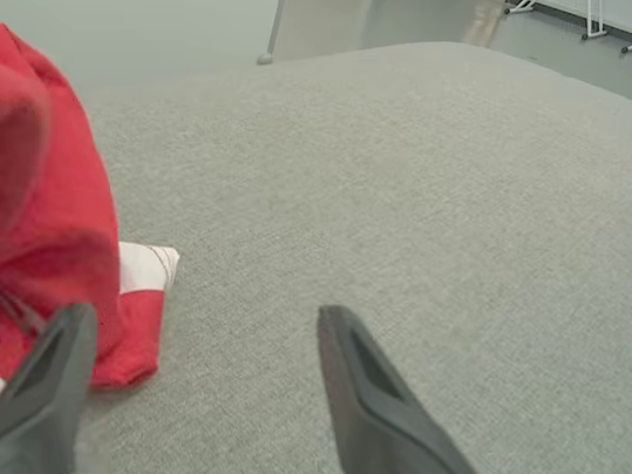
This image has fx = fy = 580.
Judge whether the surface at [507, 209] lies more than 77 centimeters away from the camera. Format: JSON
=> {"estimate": false}
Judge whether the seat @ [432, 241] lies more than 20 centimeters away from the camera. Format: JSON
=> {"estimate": true}
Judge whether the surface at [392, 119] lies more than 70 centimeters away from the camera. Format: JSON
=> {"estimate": false}
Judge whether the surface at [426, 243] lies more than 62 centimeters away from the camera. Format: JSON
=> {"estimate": false}
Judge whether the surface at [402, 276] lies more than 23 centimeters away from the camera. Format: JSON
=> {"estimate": true}
